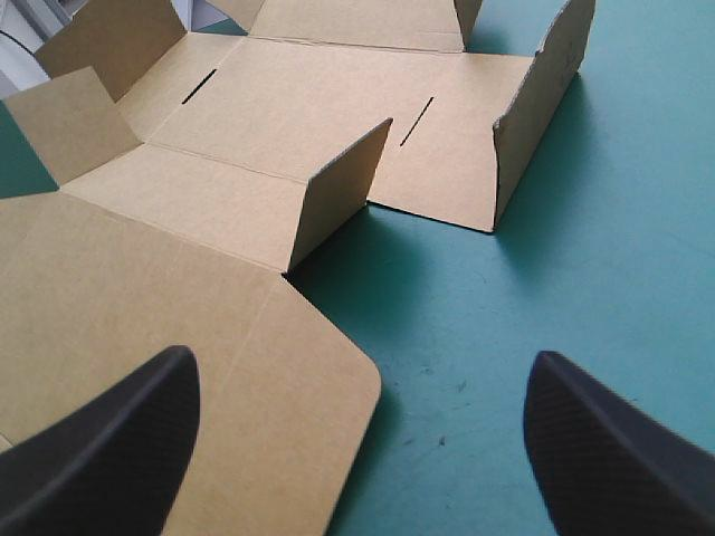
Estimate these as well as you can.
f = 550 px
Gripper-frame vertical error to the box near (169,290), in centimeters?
Move 10.4 centimeters down.
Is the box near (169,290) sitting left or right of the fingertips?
Hmm, left.
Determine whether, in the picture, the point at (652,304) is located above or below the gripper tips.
In the picture, the point at (652,304) is above the gripper tips.
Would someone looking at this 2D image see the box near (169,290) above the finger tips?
Yes.
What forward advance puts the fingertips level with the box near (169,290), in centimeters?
Something like 26.5 centimeters.
